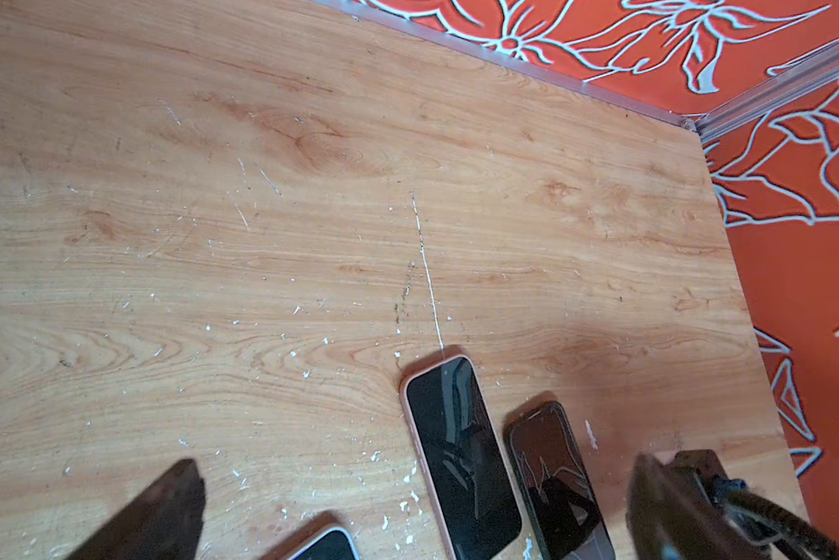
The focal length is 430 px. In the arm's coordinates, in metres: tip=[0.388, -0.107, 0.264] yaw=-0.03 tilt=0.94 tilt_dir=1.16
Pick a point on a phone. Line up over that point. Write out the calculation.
Phone: at (478, 513)
Going straight down, the gripper lands at: (244, 442)
Offset right in the picture ≈ 0.189 m
Offset up in the picture ≈ -0.054 m
Picture right, in the arm's axes = (cos(yaw), sin(yaw)) = (cos(-0.03), sin(-0.03)) = (1.000, -0.030)
Picture up, in the arm's axes = (-sin(yaw), cos(yaw)) = (0.030, 1.000)
Move = offset right · picture right + offset up · picture up = 0.189 · (1.000, -0.030) + (-0.054) · (0.030, 1.000) = (0.187, -0.060) m
Target = tip + move = (0.388, -0.107) + (0.187, -0.060) = (0.575, -0.167) m
Length of the move = √(0.187² + (-0.060)²) = 0.196 m
Lined up already (within 0.02 m)? 0.196 ≥ 0.02, so no
